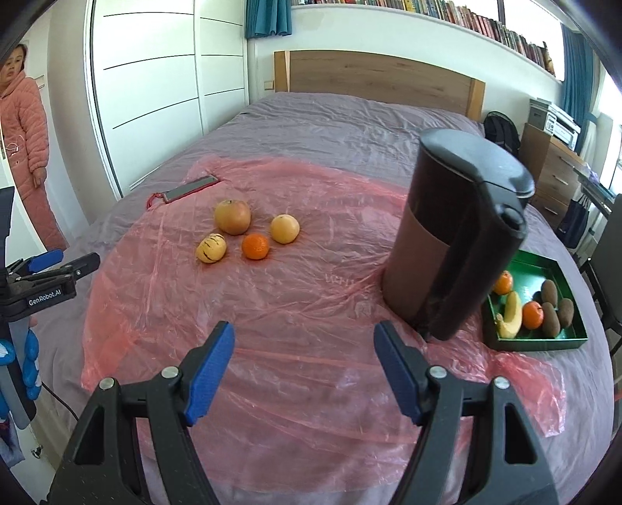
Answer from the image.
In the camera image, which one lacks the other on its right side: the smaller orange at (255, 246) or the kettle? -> the kettle
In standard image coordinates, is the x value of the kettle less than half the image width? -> no
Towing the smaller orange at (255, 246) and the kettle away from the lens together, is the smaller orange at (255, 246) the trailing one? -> no
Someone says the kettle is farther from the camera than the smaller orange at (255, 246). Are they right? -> no
